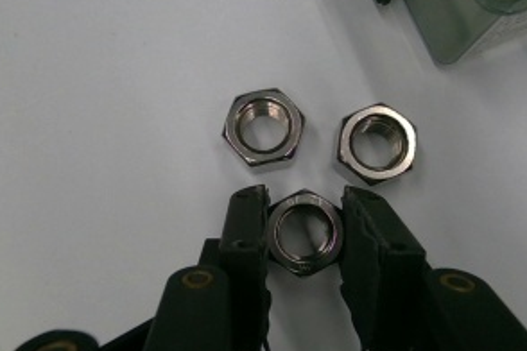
- the steel nut at x=266, y=102 width, estimated: 2cm.
- depth of the steel nut at x=266, y=102: 11cm.
